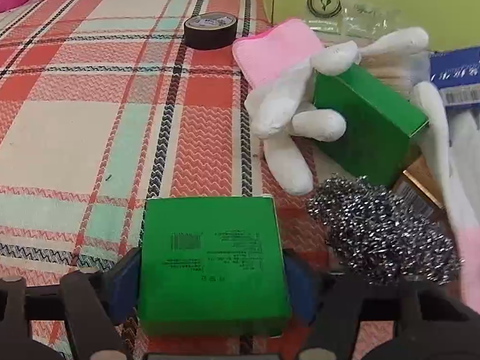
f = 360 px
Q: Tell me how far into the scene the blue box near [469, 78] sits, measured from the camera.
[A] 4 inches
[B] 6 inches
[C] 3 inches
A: [B] 6 inches
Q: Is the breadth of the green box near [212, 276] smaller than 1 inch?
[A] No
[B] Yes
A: [A] No
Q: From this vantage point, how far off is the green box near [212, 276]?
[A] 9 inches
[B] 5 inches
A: [B] 5 inches
